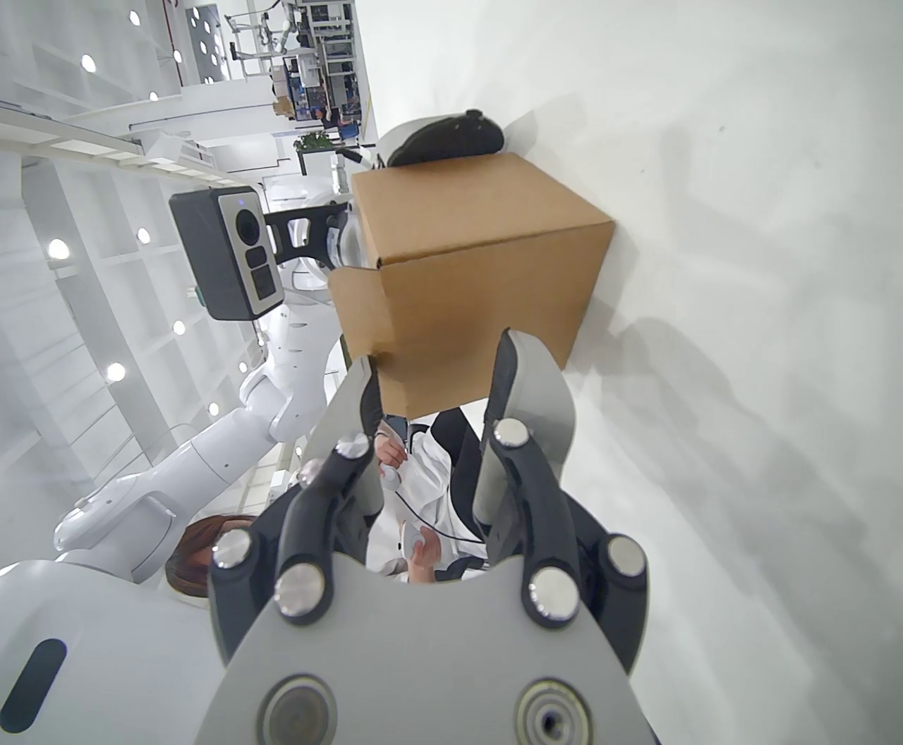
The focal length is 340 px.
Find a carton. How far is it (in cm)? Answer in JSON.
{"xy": [487, 233], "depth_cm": 10.5}
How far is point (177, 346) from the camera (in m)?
5.16
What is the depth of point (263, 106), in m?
4.77
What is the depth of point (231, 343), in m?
6.49
